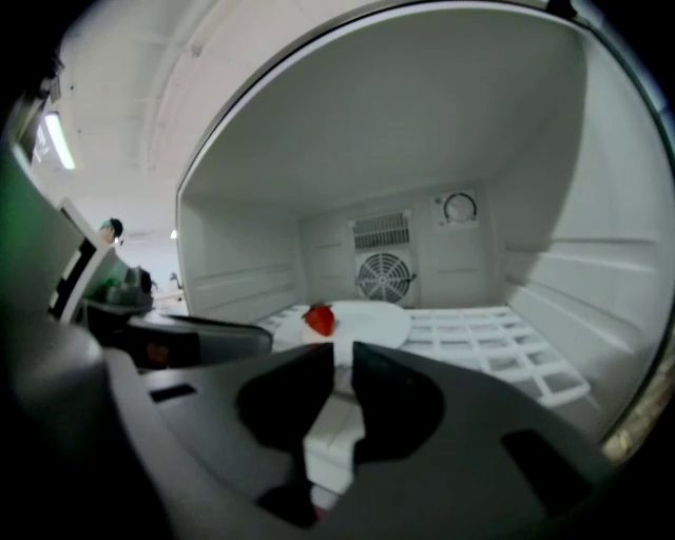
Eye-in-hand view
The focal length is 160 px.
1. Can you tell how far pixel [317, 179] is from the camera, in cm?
About 17.4 cm.
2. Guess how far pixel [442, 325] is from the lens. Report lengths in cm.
It's about 15.6 cm away.
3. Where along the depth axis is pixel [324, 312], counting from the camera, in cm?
It's 16.5 cm away.
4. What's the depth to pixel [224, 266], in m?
Estimated at 0.188 m.
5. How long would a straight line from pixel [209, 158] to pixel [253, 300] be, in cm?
Close to 19.4 cm.
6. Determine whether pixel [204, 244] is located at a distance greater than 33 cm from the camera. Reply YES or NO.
NO
